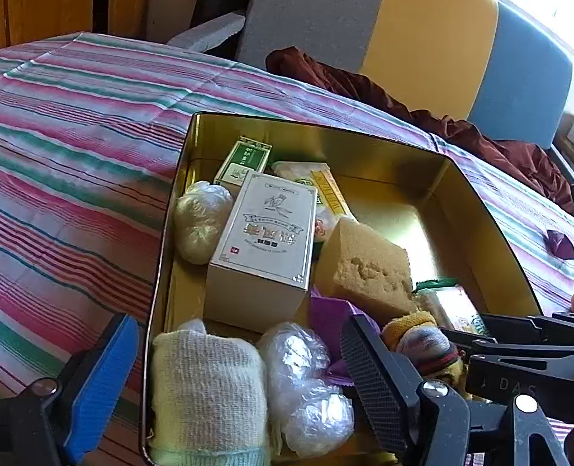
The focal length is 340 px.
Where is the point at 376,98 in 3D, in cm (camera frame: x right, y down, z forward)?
(17.1, -24.4, 58.6)

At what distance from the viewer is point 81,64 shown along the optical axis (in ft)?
1.382

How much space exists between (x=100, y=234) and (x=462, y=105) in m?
1.056

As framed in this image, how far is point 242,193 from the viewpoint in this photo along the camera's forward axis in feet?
0.706

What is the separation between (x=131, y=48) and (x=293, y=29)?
0.567 meters

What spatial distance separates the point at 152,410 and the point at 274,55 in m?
0.600

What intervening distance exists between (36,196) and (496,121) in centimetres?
118.0

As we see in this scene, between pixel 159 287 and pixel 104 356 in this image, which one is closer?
pixel 104 356

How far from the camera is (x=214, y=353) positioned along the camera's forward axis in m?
0.143

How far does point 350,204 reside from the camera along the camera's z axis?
32.0 centimetres

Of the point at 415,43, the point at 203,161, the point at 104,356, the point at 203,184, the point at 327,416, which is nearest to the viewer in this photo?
the point at 104,356

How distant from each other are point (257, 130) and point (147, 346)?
0.222m

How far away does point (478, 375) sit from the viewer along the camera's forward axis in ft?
0.447

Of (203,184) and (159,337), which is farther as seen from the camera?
(203,184)

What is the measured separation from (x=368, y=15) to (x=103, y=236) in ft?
3.151

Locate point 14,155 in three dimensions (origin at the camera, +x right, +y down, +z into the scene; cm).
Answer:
(-26.7, -7.8, 25.5)

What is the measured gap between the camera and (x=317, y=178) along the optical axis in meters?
0.296

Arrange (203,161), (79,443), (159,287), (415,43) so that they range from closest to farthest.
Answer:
(79,443)
(159,287)
(203,161)
(415,43)

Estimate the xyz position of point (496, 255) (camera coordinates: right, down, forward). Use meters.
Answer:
(0.191, 0.021, 0.269)

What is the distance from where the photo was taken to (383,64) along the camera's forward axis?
0.903 m

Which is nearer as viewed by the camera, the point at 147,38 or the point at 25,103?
the point at 25,103

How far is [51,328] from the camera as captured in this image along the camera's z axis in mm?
165

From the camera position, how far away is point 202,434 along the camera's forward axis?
0.119 metres
